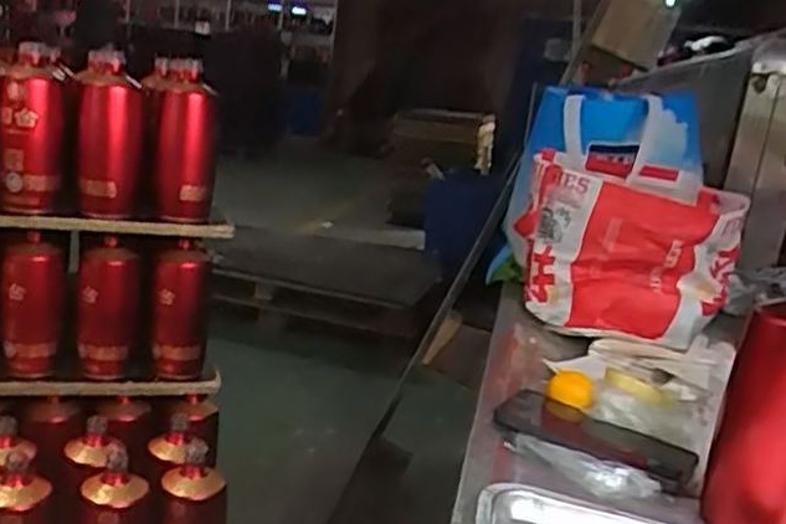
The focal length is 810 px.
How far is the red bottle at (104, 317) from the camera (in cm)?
112.2
